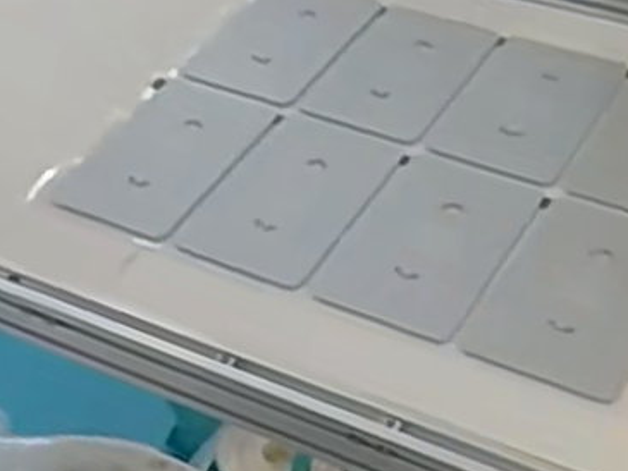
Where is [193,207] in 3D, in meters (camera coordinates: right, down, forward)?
(-0.063, -0.015, 0.640)

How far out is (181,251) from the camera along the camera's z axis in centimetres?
61.1

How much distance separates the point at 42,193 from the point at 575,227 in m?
0.286

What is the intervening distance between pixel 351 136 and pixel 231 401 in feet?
0.589

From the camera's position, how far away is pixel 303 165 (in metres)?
0.658

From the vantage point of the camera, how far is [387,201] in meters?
0.627

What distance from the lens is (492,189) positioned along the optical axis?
621 mm

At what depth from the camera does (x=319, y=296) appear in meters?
0.579

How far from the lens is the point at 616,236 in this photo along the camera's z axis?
0.583m

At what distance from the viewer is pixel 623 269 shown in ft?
1.860

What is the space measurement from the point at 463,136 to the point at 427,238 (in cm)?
8.2

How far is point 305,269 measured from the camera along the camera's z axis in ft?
1.959

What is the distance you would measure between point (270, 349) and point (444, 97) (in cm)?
20.2

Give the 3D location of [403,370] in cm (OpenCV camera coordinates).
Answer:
(4.1, 6.2, 54.2)

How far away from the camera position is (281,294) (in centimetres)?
58.1

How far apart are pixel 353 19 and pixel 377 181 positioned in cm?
15.2

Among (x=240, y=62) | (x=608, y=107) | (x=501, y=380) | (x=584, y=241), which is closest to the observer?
(x=501, y=380)

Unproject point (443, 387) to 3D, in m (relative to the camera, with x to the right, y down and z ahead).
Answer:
(0.058, 0.069, 0.533)

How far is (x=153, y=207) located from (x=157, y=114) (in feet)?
0.264

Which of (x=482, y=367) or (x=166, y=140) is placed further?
(x=166, y=140)

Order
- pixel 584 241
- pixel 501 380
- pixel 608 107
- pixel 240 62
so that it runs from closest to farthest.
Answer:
pixel 501 380
pixel 584 241
pixel 608 107
pixel 240 62

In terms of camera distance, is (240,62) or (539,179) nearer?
(539,179)

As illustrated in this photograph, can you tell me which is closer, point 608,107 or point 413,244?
point 413,244
